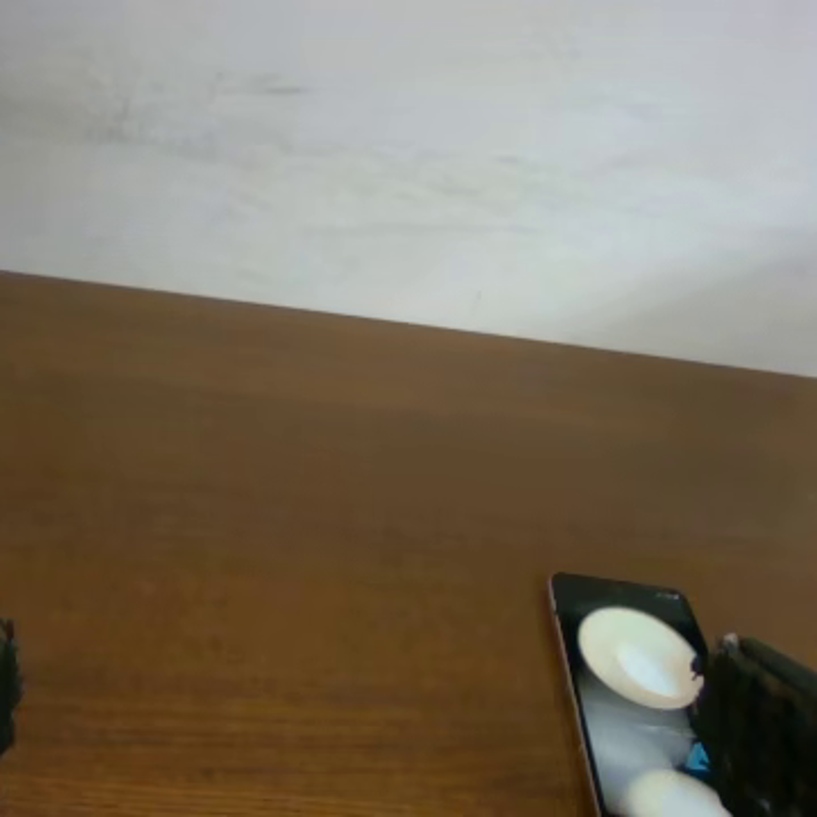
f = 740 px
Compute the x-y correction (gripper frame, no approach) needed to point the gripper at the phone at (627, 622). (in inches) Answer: Right by 4.7 in and down by 6.6 in
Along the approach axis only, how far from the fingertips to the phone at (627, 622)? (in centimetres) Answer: 19.5 cm
